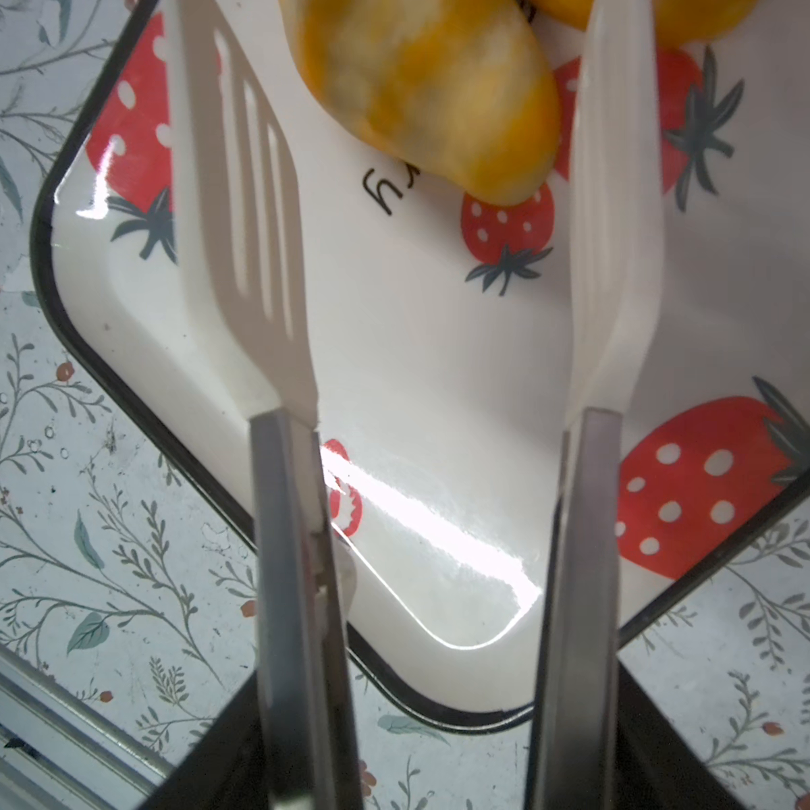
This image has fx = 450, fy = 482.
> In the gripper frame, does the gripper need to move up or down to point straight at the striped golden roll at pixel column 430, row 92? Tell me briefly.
You'd move up.
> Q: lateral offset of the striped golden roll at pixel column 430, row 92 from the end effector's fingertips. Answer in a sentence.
Relative to the jaws, the side-to-side position of the striped golden roll at pixel column 430, row 92 is 4 millimeters to the left.
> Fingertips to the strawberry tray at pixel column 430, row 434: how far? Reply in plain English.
Distance from the fingertips to the strawberry tray at pixel column 430, row 434: 88 millimeters.
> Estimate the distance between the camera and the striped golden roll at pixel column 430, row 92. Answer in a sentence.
From the lens, the striped golden roll at pixel column 430, row 92 is about 124 millimeters away.
